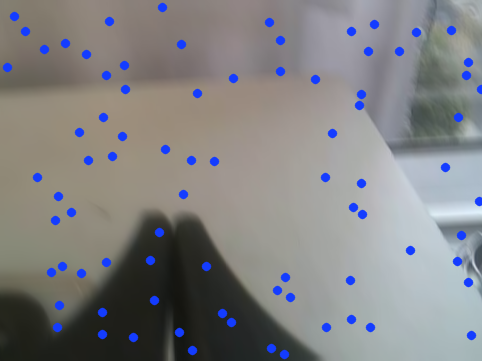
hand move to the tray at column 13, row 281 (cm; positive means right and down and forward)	[-14.6, 25.9, 31.5]
